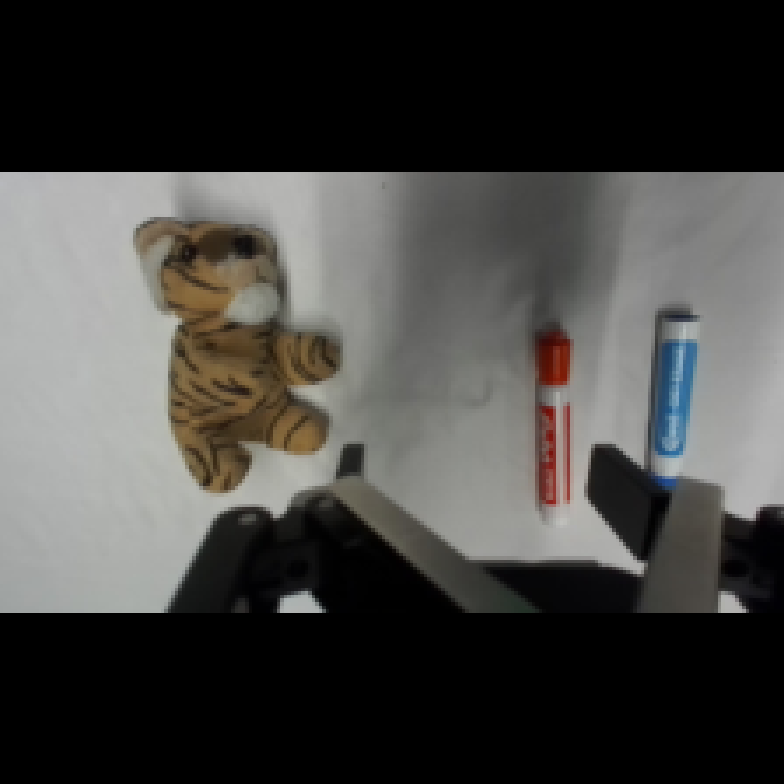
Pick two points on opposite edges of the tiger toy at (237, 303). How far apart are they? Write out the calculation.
True size ≈ 13.1 cm
Opposite edges: (222, 225), (266, 445)
Size in pixels = √((266 - 222)² + (445 - 225)²) = 224 px
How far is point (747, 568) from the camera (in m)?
0.100
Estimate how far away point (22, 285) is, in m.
0.266
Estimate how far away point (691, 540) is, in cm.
8.9
